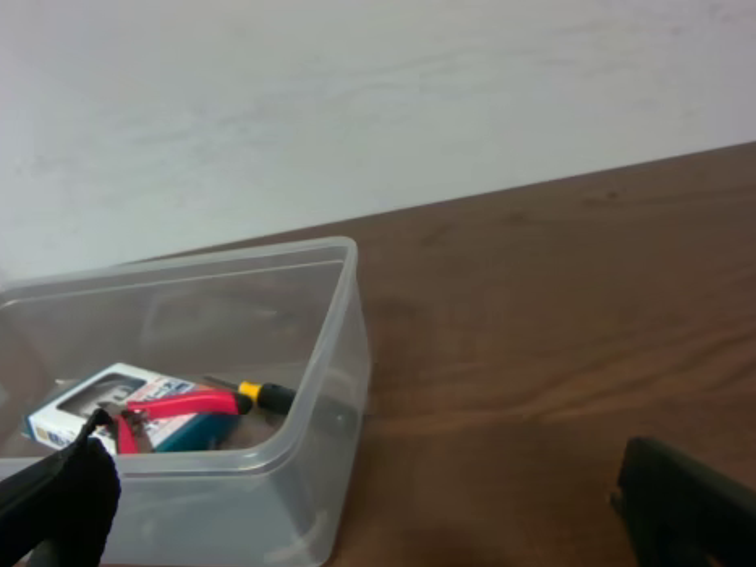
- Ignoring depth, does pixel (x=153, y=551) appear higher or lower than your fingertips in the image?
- lower
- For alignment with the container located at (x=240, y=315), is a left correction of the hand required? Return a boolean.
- true
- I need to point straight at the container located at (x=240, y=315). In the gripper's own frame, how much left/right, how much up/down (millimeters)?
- left: 95 millimetres, down: 113 millimetres
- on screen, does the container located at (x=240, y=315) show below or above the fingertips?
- above
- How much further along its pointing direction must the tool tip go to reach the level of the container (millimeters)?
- 285 millimetres
